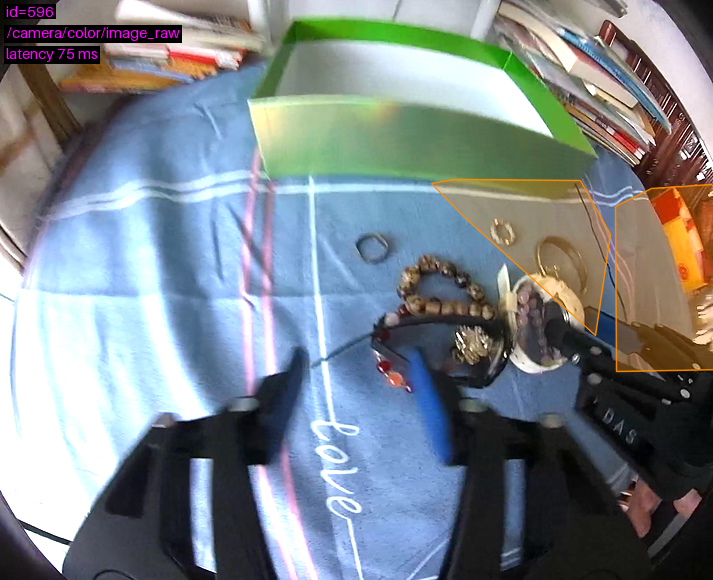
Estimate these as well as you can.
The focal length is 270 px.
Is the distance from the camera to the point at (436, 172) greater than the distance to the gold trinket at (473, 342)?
Yes
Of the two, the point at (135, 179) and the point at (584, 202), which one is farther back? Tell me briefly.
The point at (584, 202) is farther.
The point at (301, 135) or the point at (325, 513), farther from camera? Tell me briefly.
The point at (301, 135) is further away.
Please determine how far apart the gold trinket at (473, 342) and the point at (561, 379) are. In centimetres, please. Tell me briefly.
Around 9.6 cm, point to point.
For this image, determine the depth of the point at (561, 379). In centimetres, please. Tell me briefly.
I'd say 15.5 cm.
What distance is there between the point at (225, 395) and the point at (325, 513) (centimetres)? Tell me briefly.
Around 9.3 cm.
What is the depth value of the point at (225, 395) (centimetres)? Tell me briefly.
13.8 cm.
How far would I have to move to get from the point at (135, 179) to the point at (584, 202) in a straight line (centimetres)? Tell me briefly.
Just about 46.9 cm.
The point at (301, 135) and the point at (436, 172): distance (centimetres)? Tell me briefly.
Best guess: 10.5 cm.
